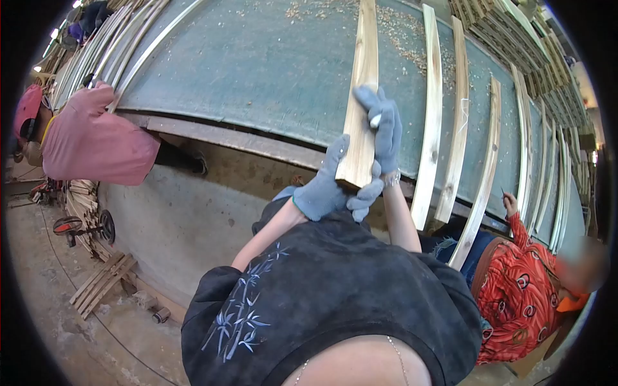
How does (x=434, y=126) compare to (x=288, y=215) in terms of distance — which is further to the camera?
(x=434, y=126)

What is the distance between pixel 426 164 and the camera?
49.7 cm

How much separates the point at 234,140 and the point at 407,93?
0.565 meters

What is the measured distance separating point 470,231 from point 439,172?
228 millimetres

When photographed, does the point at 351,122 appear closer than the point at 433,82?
Yes

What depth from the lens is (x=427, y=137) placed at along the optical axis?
497mm

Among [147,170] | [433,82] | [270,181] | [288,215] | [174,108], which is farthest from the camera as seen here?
[270,181]

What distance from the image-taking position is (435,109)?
48.6cm

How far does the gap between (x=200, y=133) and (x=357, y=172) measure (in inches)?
21.10

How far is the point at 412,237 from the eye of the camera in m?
0.327

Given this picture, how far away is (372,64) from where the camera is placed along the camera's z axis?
11.85 inches

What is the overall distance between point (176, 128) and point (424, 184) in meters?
0.821

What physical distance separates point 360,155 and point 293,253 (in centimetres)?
15.2

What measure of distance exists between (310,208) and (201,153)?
129.0cm

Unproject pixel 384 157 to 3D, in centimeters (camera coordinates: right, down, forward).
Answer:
(11.1, -5.5, 27.5)

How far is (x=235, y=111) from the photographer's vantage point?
52.9 centimetres

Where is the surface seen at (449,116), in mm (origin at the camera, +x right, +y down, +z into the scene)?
(489, -273, 521)

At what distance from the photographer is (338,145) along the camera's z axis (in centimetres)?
23.3

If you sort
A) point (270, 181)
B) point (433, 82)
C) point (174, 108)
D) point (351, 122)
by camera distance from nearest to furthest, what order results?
point (351, 122)
point (433, 82)
point (174, 108)
point (270, 181)

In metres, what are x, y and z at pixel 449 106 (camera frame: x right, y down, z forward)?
(0.500, -0.315, 0.521)

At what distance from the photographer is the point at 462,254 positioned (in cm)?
47.7

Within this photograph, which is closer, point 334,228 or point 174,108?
point 334,228

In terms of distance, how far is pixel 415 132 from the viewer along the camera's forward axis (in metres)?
0.533
